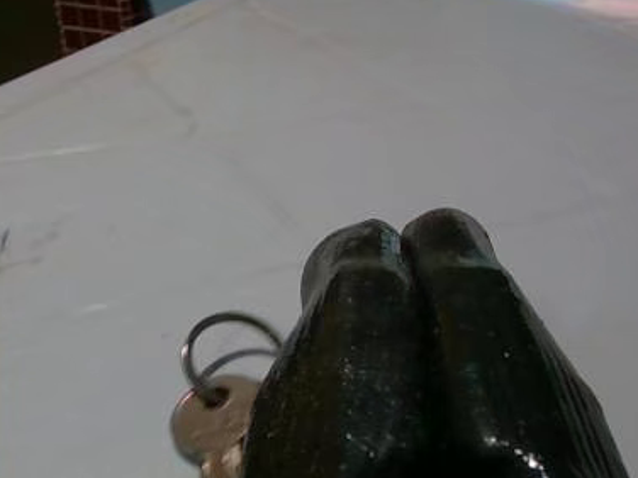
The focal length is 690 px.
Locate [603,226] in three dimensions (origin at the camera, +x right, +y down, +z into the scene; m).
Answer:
(0.101, -0.004, 0.238)

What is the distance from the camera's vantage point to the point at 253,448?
63 millimetres

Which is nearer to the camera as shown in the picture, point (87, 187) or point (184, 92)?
point (87, 187)

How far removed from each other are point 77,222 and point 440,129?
0.534ft

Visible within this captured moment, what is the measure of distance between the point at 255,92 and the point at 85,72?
0.10 metres

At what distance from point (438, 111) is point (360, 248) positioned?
262 millimetres

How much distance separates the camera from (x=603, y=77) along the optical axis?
386mm

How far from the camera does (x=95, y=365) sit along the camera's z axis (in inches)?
6.99

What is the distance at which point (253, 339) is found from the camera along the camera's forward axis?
0.600 feet

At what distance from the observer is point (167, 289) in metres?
0.20

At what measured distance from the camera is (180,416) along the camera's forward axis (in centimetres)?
16.1

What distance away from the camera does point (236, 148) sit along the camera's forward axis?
11.41 inches

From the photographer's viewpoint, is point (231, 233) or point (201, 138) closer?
point (231, 233)

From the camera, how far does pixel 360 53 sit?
0.41m

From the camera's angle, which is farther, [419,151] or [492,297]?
[419,151]

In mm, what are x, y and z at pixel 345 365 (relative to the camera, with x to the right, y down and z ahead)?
(2, 12, 63)

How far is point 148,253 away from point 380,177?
0.314 feet

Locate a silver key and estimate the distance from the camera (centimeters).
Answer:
(209,433), 15.6 centimeters
